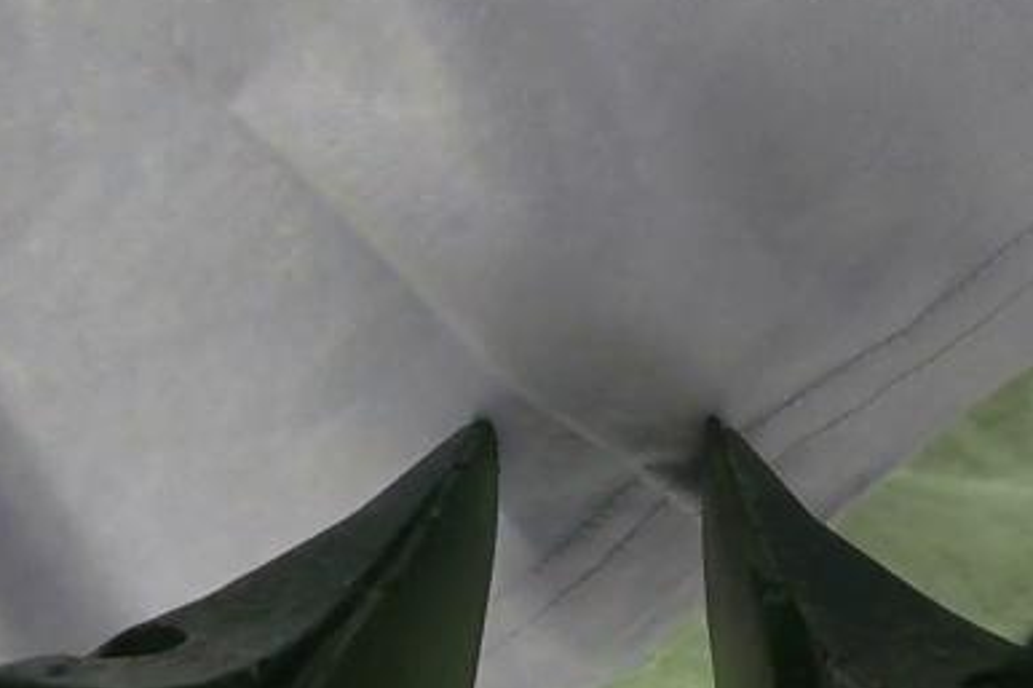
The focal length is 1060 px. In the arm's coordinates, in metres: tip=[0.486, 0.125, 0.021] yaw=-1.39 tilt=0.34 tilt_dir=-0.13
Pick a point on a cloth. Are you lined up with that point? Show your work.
Cloth: pixel (287, 76)
Spot straight below the gripper: (595, 442)
Error right in the picture ≈ -0.034 m
Error up in the picture ≈ 0.055 m
Picture right, in the arm's axes = (cos(yaw), sin(yaw)) = (cos(-1.39), sin(-1.39)) = (0.180, -0.984)
Picture up, in the arm's axes = (-sin(yaw), cos(yaw)) = (0.984, 0.180)
Move = error right × picture right + error up × picture up = -0.034 × (0.180, -0.984) + 0.055 × (0.984, 0.180) = (0.048, 0.043) m
Target = tip + move = (0.486, 0.125) + (0.048, 0.043) = (0.534, 0.168) m
Distance to move = √(0.048² + 0.043²) = 0.064 m
Lined up (within 0.02 m)? 0.064 ≥ 0.02, so no
